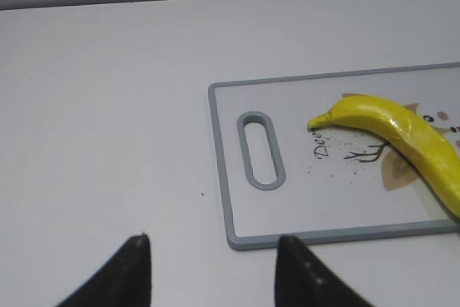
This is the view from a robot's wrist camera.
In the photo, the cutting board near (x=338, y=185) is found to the right of the gripper.
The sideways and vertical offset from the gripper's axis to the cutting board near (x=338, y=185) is 5.0 inches to the right and 3.7 inches down.
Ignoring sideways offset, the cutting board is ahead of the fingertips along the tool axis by 10.6 inches.
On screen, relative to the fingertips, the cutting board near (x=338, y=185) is higher.
